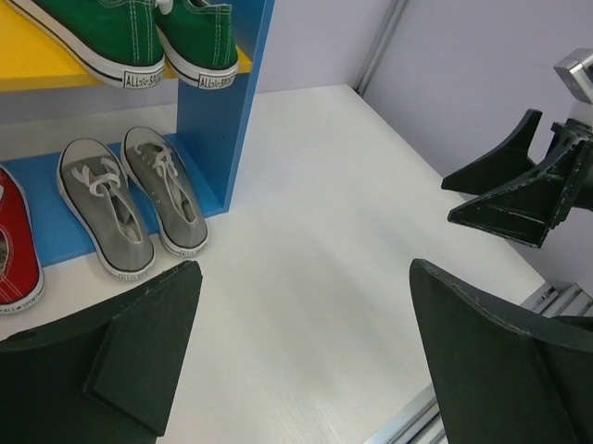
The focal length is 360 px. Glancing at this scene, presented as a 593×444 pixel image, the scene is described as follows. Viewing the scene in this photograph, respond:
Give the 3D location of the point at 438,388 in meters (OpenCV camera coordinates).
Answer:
(0.045, 0.054, 0.117)

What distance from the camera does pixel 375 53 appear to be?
0.972 m

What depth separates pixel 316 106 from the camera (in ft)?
2.955

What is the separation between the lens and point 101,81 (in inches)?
12.43

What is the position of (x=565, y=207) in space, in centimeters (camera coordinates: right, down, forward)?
(22.1, -1.3, 29.9)

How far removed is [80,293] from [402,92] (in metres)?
0.864

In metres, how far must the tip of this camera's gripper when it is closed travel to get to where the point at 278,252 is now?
0.452

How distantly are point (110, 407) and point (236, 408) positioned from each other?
0.403 meters

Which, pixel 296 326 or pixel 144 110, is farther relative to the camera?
pixel 144 110

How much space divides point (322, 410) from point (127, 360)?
1.431 ft

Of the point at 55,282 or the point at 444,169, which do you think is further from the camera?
the point at 444,169

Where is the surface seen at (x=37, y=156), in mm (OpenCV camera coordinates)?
(-415, -104, 563)

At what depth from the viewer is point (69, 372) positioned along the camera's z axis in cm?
6.8

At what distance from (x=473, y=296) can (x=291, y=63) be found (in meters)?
0.855

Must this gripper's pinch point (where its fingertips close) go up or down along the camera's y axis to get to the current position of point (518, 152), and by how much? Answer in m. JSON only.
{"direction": "up", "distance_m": 0.096}

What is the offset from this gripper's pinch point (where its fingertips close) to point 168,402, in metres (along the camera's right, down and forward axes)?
(-0.044, 0.039, -0.034)

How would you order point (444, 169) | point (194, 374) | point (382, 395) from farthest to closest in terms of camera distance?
1. point (444, 169)
2. point (382, 395)
3. point (194, 374)

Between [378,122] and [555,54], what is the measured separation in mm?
390

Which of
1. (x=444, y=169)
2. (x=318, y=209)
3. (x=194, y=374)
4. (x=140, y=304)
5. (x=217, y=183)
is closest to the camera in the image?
(x=140, y=304)

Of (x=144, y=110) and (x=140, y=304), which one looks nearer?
(x=140, y=304)

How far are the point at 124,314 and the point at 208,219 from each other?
1.712 feet

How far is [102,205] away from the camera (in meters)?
0.478

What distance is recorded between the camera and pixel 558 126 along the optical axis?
33.8 cm

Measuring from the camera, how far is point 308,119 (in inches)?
33.72

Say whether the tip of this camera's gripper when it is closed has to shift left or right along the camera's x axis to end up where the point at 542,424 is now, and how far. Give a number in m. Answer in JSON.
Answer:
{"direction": "right", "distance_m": 0.044}

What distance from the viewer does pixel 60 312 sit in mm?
447

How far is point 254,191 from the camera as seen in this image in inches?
26.29
